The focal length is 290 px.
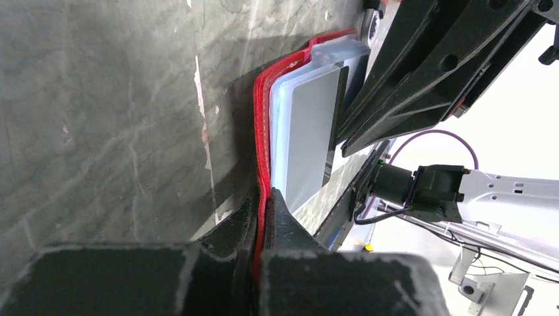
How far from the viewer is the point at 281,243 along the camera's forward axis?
78mm

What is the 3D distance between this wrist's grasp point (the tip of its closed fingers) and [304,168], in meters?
0.03

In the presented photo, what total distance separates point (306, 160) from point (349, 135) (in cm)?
4.0

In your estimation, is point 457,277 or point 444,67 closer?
point 444,67

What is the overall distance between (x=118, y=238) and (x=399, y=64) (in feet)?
0.56

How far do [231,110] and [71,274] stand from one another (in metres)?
0.11

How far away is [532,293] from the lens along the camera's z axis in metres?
0.60

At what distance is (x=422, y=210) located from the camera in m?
0.43

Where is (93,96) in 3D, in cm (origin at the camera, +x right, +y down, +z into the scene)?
(-5.2, -1.8, 7.9)

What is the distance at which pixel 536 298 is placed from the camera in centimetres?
60.5

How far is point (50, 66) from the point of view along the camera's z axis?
0.225ft

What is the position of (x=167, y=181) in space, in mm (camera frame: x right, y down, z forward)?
(-44, 9, 112)

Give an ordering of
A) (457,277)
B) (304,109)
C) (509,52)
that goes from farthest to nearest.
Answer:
(457,277), (509,52), (304,109)

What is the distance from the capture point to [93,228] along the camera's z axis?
9.1 cm

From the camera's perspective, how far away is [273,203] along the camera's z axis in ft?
0.38

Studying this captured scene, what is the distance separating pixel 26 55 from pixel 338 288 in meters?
0.08

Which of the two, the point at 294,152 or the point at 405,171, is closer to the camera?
the point at 294,152

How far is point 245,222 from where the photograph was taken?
0.10 meters

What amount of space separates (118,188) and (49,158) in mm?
24

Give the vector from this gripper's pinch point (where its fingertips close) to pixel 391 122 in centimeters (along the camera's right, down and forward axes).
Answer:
(8.4, -4.3, 4.7)

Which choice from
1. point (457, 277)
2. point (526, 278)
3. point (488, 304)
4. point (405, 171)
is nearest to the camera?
point (405, 171)

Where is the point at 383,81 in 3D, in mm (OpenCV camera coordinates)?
(65, -48, 176)

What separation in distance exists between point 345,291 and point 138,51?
0.290ft

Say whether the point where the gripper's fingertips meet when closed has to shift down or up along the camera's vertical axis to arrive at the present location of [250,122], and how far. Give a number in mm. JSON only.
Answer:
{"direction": "up", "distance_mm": 37}

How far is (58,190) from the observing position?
79mm

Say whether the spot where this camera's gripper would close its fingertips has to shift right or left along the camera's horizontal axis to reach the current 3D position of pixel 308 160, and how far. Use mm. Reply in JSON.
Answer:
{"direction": "right", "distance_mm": 24}

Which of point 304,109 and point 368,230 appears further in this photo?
point 368,230
